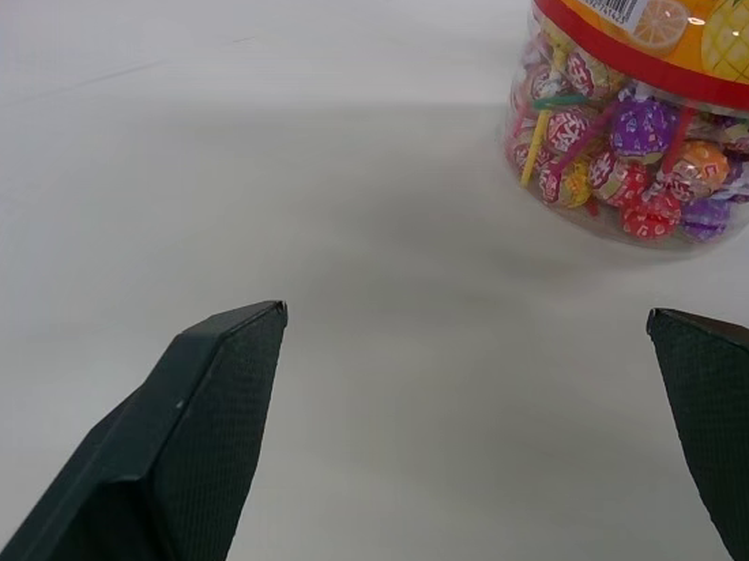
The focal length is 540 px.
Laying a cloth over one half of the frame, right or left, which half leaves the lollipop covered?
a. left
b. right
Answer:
b
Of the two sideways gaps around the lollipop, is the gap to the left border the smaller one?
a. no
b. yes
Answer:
a
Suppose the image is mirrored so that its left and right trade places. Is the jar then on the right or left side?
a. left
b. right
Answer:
a
